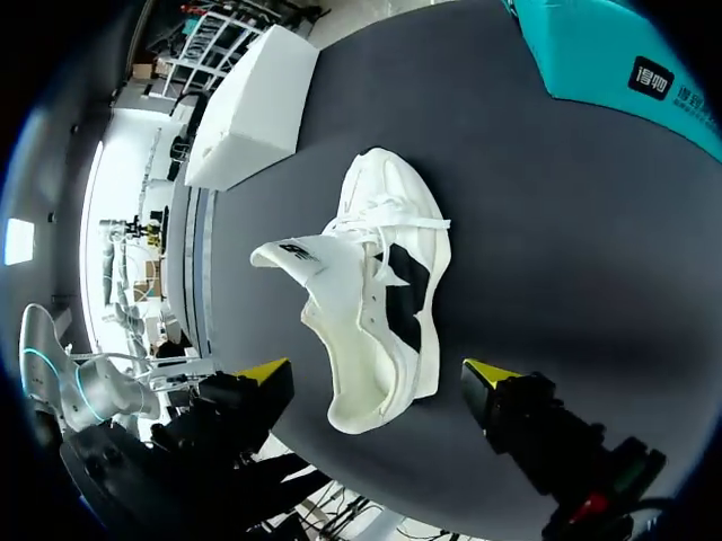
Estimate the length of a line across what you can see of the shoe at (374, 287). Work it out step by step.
True size ≈ 15.1 cm
Opposite edges: (304, 323), (451, 250)
Size in the image = sqrt((451 - 304)^2 + (323 - 250)^2) = 164 px
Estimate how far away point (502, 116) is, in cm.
18.8
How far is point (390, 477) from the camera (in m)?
0.298
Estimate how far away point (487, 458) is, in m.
0.213
